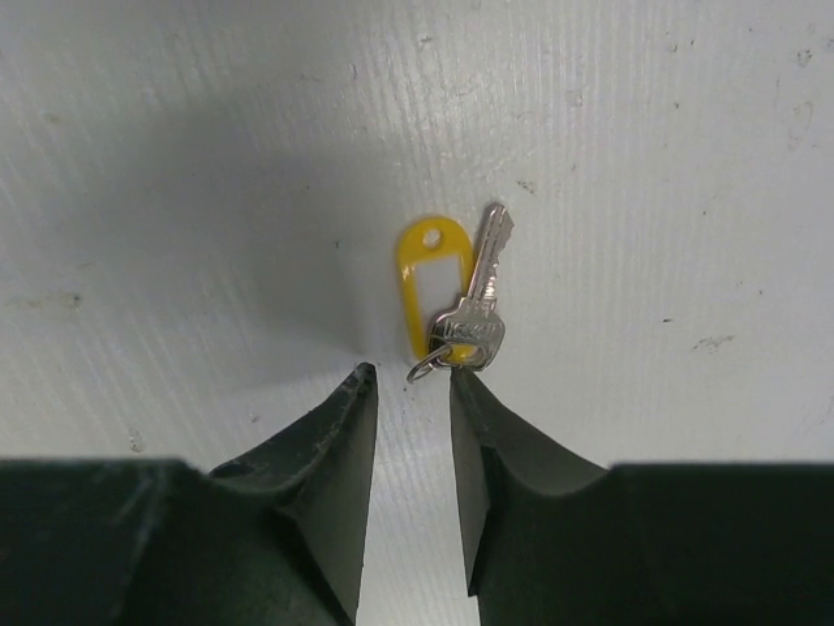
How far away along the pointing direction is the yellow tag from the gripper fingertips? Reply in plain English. The yellow tag is 28 mm ahead.
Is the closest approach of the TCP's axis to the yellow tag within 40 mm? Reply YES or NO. YES
